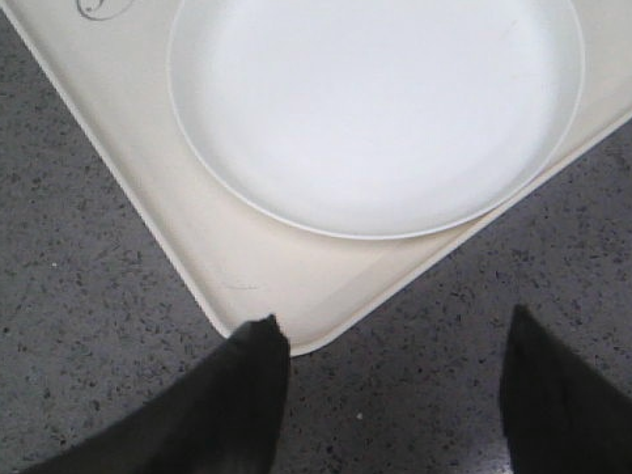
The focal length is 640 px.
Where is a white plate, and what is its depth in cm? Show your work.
Pixel: (374, 87)
Edges: (170, 87), (580, 87)
Size in pixels = 580 − 170 = 410 px
Actual size ≈ 18.3 cm
Distance from the camera = focal length × actual size ÷ size in pixels = 640 × 18.3 ÷ 410 = 28.6 cm
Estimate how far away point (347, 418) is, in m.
0.250
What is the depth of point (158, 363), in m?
0.259
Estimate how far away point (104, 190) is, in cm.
28.8
